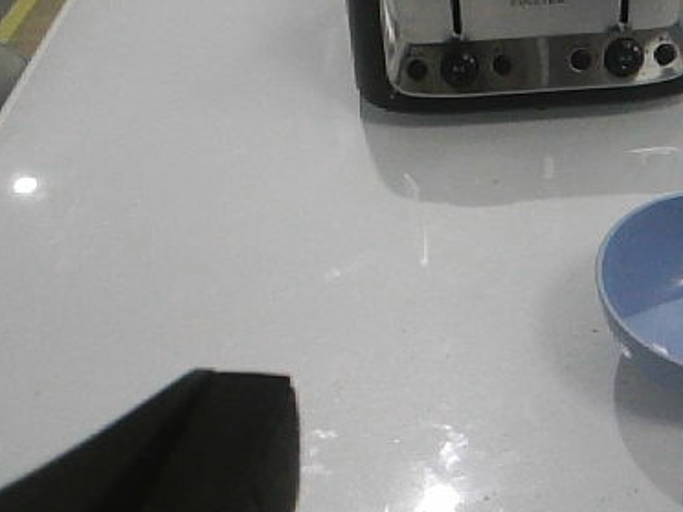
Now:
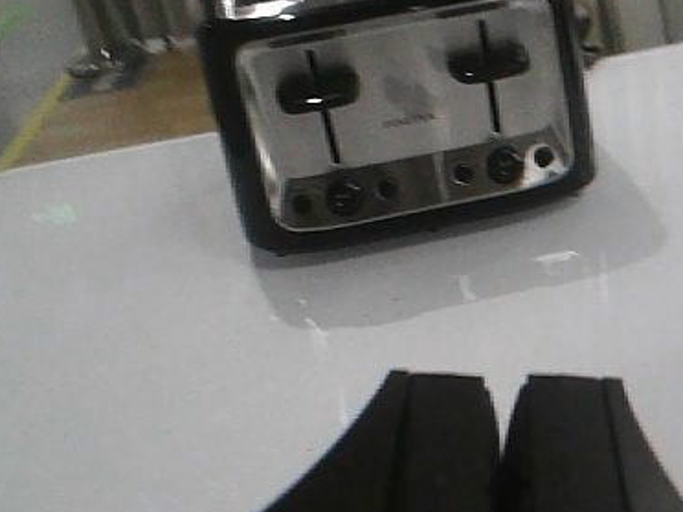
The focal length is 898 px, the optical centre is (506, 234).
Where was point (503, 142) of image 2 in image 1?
[628, 33]
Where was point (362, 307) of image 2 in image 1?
[465, 182]
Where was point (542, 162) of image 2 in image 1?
[663, 59]
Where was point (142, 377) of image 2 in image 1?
[259, 218]
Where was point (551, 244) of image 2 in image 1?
[655, 146]
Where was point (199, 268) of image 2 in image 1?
[313, 108]
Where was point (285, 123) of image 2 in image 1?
out of view
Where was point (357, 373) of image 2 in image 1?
[454, 254]
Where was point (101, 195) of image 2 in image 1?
[222, 4]
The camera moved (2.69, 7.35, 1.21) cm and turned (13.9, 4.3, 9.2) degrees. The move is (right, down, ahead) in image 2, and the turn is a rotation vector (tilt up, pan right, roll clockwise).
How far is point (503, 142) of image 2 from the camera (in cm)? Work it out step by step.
Match in image 1: (628, 33)
Lens distortion: small
With the camera's turn undone = (628, 33) rotated by (-13.9, -4.3, -9.2) degrees = (542, 243)
Disparity in y = 243 - 142 = 101 px
Pixels from centre = 243 - 234 = 9 px
Depth = (focal length * move down - pixels from centre * move ahead) / disparity = (898 * 7.35 - 9 * 1.21) / 101 = (6600.3 - 10.89) / 101 = 6589.41 / 101 = 65.2 cm
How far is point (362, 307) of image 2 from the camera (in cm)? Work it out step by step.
Match in image 1: (465, 182)
Lens distortion: small
With the camera's turn undone = (465, 182) rotated by (-13.9, -4.3, -9.2) degrees = (406, 414)
Disparity in y = 414 - 307 = 107 px
Pixels from centre = 414 - 234 = 180 px
Depth = (focal length * move down - pixels from centre * move ahead) / disparity = (898 * 7.35 - 180 * 1.21) / 107 = (6600.3 - 217.8) / 107 = 6382.5 / 107 = 59.6 cm
